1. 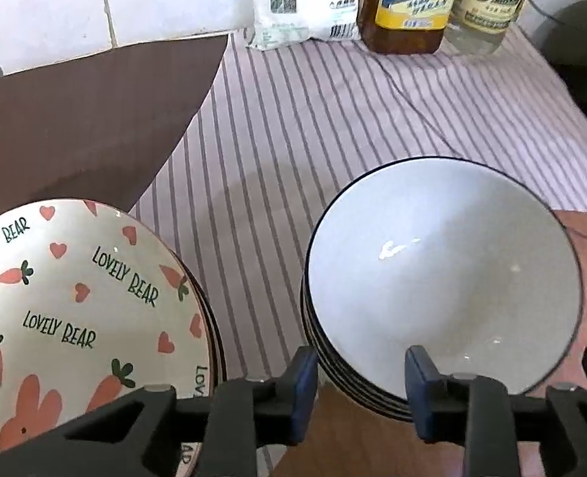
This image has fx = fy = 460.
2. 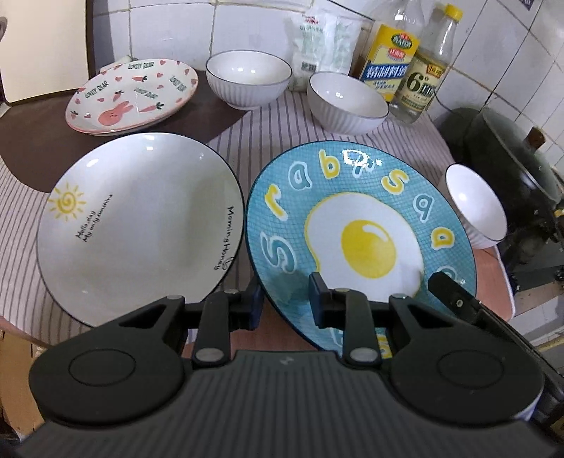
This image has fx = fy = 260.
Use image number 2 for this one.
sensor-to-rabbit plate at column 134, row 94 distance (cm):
32
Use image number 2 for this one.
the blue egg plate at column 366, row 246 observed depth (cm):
21
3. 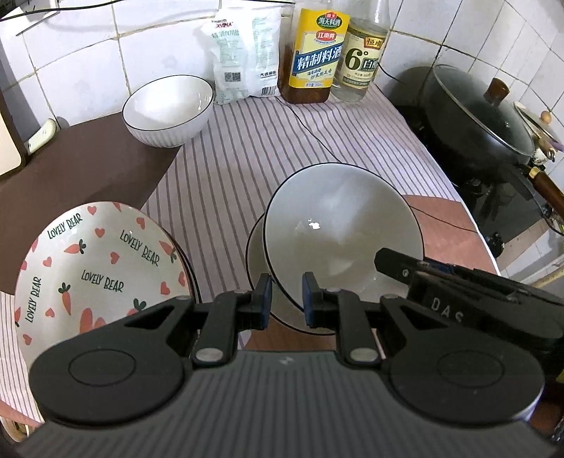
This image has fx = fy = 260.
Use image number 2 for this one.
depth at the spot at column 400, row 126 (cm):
42
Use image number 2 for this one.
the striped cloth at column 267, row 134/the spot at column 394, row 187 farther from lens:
striped cloth at column 267, row 134
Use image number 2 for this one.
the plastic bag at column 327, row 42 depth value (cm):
35
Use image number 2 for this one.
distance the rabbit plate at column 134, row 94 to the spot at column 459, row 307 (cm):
47
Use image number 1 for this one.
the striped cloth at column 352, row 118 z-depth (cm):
36
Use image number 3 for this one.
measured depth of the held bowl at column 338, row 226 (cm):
20
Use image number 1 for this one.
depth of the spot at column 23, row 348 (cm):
23
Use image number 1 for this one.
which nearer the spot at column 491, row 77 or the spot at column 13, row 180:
spot at column 13, row 180
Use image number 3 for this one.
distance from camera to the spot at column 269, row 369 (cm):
6
